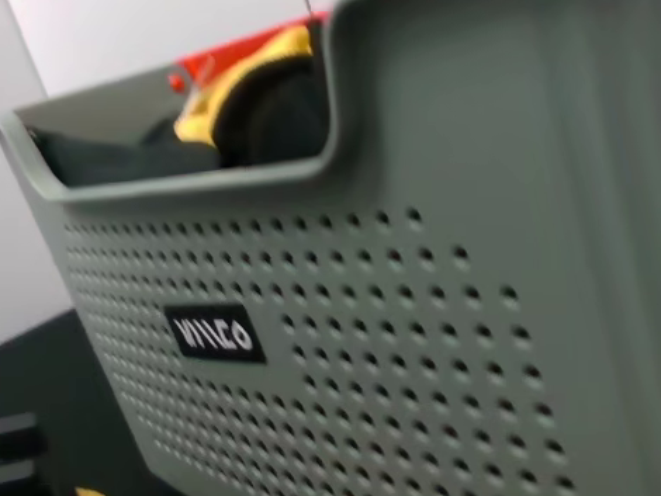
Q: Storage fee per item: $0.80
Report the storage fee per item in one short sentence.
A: The storage fee is $0.80 per item.
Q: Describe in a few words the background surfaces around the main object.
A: Pale wall, dark surface below
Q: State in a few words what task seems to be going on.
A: Handling items in a bin
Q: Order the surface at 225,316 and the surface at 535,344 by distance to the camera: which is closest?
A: The surface at 535,344.
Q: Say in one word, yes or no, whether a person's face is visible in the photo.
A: No
